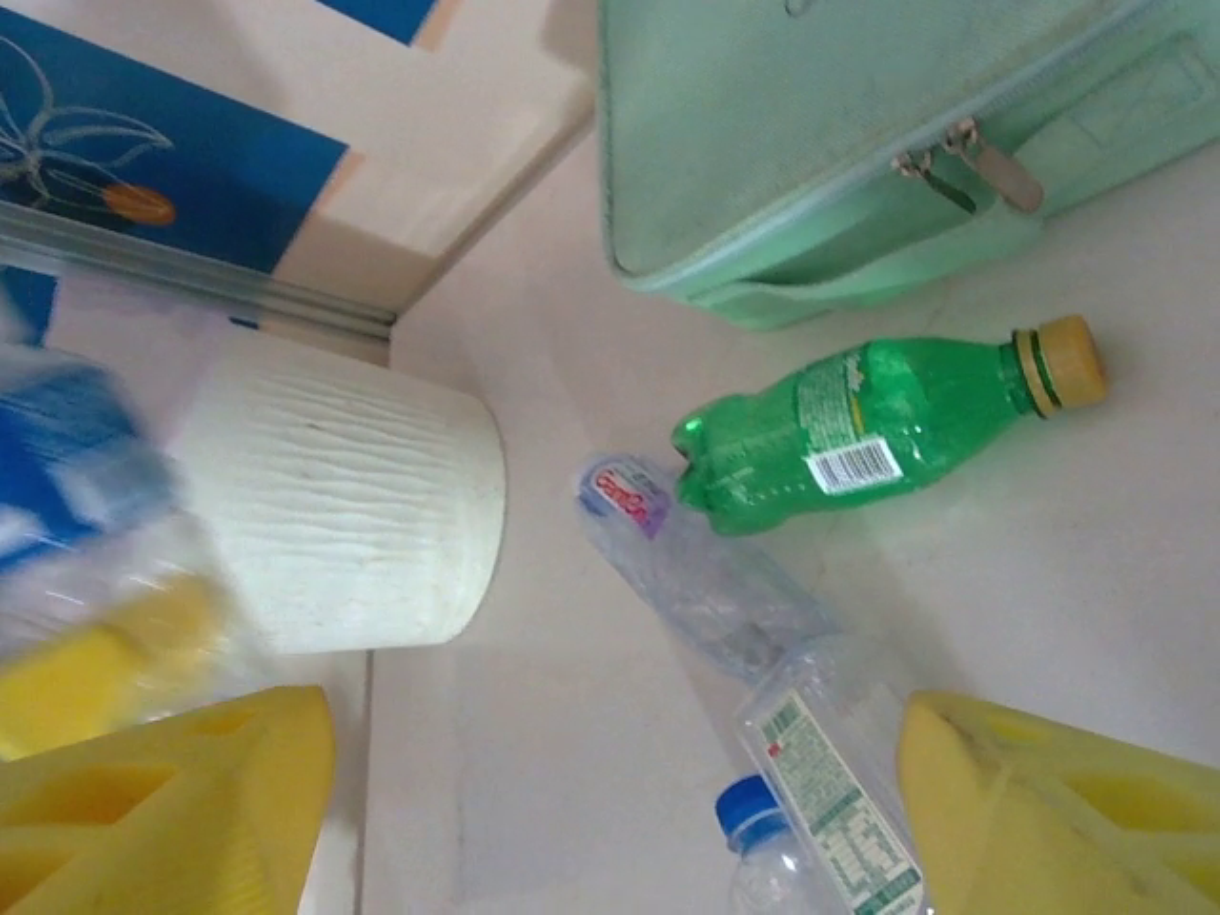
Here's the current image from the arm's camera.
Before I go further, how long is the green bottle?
approximately 6.4 in

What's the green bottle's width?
approximately 2.2 in

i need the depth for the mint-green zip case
approximately 10.3 in

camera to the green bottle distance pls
approximately 10.3 in

